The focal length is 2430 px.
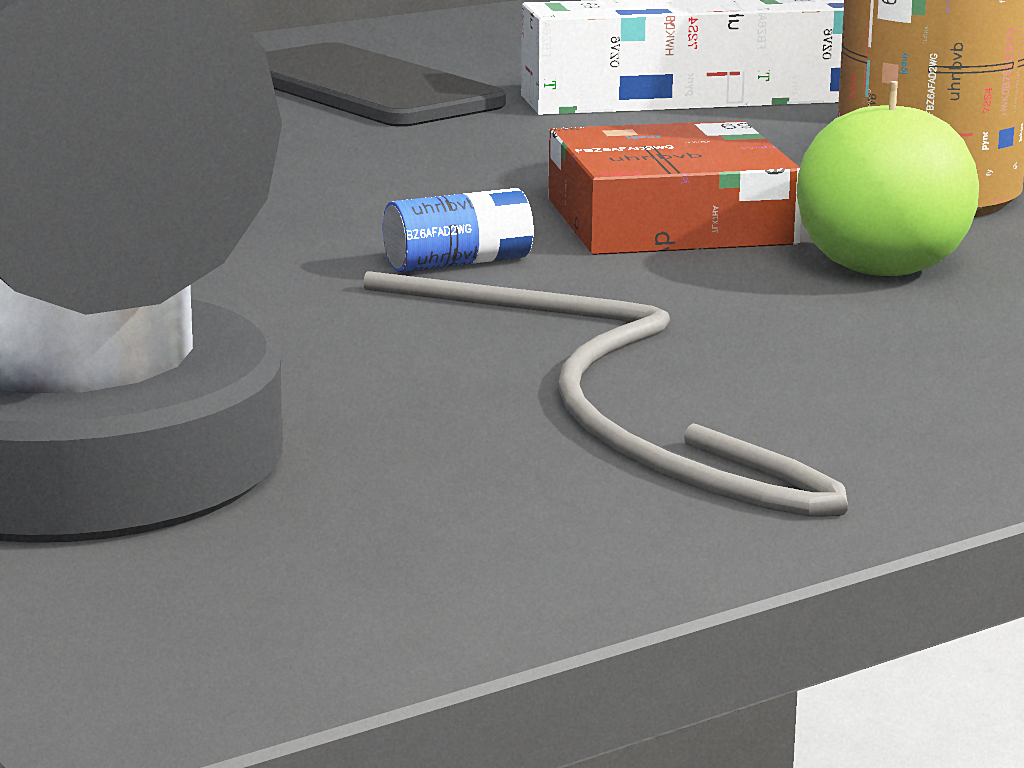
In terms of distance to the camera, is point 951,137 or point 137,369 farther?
point 951,137

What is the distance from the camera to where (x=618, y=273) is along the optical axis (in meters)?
0.89

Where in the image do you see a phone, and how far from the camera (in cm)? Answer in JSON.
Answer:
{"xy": [378, 85], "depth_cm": 113.7}

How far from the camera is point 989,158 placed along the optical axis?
95.2 centimetres

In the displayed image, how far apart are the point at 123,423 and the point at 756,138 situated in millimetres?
384

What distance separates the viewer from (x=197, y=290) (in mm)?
868

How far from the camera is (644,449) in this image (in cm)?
71.1

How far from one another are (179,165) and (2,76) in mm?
55

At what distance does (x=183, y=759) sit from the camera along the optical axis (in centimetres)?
54.6

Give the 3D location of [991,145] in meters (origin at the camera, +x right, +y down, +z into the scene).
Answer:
(0.187, -0.093, 0.950)

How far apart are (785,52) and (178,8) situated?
54.7 centimetres

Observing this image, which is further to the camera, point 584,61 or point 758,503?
point 584,61

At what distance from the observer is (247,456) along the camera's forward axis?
2.235 ft

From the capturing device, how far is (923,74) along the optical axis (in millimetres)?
938

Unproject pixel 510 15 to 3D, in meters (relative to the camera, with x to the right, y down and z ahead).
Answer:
(-0.001, -0.202, 1.335)

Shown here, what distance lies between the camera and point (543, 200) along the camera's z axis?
3.226 feet

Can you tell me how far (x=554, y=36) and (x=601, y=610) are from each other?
0.53 metres

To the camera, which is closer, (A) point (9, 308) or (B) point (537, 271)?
(A) point (9, 308)
